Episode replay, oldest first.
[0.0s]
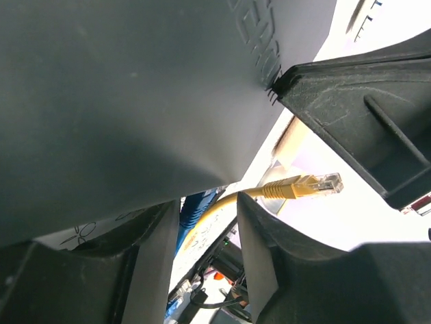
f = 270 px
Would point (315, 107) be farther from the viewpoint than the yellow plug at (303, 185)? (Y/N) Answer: N
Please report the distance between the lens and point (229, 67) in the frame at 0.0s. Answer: 72 mm from the camera.
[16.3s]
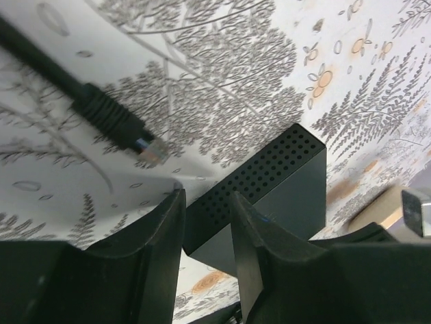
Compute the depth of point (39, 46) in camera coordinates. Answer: I'd say 71 mm.
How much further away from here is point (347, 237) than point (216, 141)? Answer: Point (347, 237) is farther by 151 mm.
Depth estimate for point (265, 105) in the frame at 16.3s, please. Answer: Its depth is about 140 mm.
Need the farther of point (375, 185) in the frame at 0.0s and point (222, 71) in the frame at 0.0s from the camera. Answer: It would be point (375, 185) in the frame at 0.0s.
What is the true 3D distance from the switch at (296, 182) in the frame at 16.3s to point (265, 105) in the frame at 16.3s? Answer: It's about 52 mm.
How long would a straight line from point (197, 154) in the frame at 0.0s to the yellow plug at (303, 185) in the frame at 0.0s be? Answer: Approximately 70 mm.
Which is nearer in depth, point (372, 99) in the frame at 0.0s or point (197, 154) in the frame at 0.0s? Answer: Pretty sure it's point (197, 154) in the frame at 0.0s.
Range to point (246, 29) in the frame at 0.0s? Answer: Maybe 67 mm.
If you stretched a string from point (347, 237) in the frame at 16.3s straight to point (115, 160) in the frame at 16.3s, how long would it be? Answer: Around 269 mm.
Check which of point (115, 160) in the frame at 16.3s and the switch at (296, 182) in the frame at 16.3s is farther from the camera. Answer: The switch at (296, 182) in the frame at 16.3s sits farther back.
